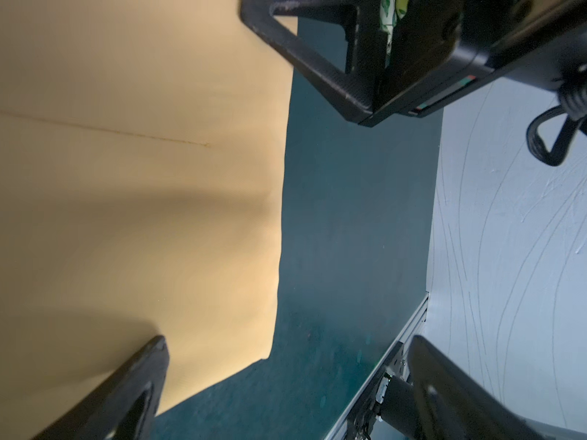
(1) The surface at 519,393: how much farther than the surface at 108,98 (inches)? Number only.
Solution: 18.7
(2) Say whether the surface at 333,14 sits closer to the lens than the surface at 87,305 does. Write 1 for yes and 0 for no.
Solution: 0
(3) Quick one: the surface at 495,374 or the surface at 367,315, which is farther out from the camera?
Solution: surface at 495,374
(4) I'm checking: the surface at 72,134 further than 1 inch from the camera? Write 1 for yes and 0 for no.
Solution: 1
(5) From the surface at 108,98, how far is the surface at 495,374 (inches)? Number only.
Solution: 31.7
(6) How far do you reckon the surface at 333,14 is from the surface at 87,305 (inches)? Number only.
Solution: 6.9
